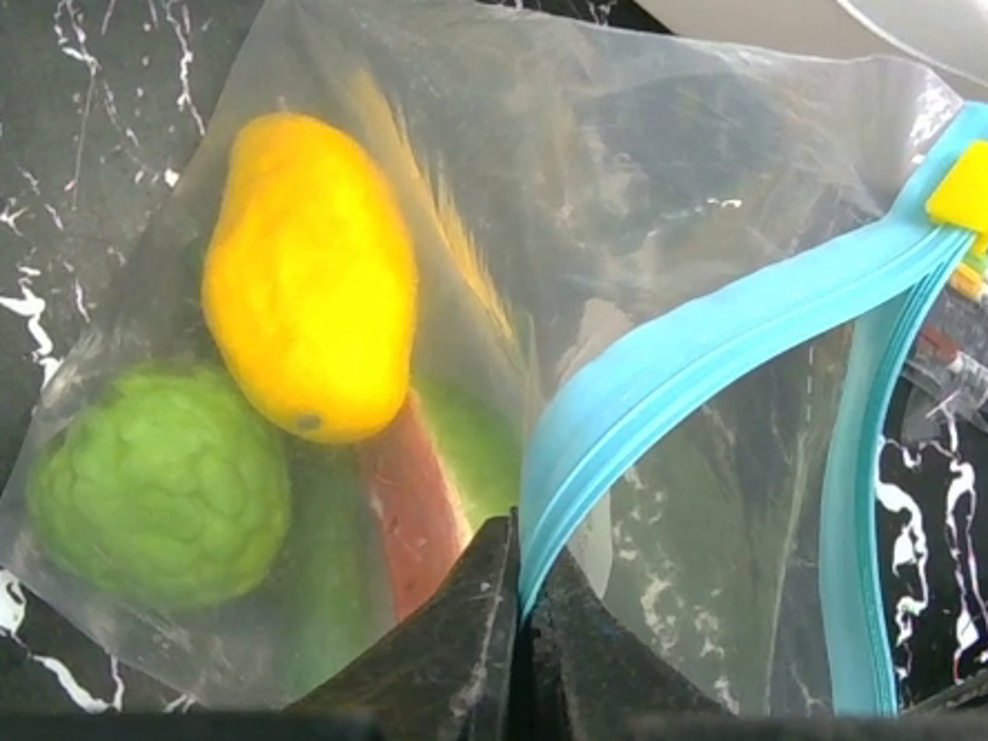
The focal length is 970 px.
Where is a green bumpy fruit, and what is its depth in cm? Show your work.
Position in the image: (156, 479)
Edge pixels: (85, 411), (257, 583)
Size in the image = √((257 − 85)² + (583 − 411)²) = 243 px
Real size ≈ 7.2 cm
Distance = focal length × real size ÷ size in the image = 970 × 7.2 ÷ 243 = 28.7 cm
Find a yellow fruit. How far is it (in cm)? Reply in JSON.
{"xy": [308, 285], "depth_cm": 26.8}
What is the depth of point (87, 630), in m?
0.313
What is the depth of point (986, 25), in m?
0.284
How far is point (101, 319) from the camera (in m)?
0.312
